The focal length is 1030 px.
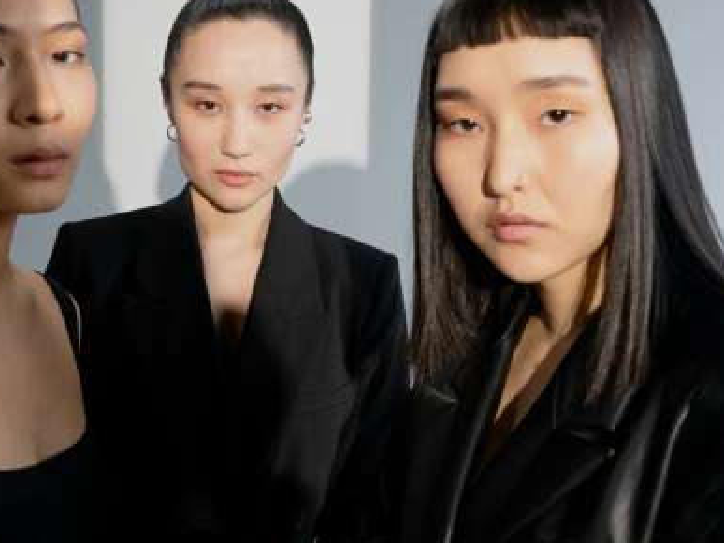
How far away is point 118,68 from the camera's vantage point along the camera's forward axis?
2.26 meters

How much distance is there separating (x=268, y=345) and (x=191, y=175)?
0.86ft

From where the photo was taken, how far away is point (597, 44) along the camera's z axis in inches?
34.2

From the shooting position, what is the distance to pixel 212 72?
1390mm

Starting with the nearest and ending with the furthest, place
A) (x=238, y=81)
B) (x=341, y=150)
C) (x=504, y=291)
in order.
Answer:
1. (x=504, y=291)
2. (x=238, y=81)
3. (x=341, y=150)

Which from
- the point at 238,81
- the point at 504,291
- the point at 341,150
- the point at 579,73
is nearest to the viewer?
the point at 579,73

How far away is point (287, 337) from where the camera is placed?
144 centimetres

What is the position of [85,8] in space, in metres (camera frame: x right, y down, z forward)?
(-0.62, -0.59, 2.27)

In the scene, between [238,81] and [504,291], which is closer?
[504,291]

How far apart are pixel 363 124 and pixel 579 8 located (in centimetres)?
134

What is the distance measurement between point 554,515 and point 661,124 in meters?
0.34

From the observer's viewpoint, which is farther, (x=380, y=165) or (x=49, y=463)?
(x=380, y=165)

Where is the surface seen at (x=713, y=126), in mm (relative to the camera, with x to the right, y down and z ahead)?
(697, -289, 2117)

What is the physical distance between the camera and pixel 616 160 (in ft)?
2.89

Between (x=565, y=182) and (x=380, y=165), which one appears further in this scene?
(x=380, y=165)

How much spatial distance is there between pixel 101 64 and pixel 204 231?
92 cm

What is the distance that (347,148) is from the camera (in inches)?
86.7

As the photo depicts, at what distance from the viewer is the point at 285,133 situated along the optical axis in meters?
1.42

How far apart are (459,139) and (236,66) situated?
0.56m

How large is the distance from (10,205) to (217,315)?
2.18ft

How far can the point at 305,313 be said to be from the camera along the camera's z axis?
1.46m

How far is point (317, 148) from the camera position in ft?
7.21

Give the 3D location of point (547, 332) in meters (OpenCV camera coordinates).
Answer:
(0.19, 0.06, 1.07)
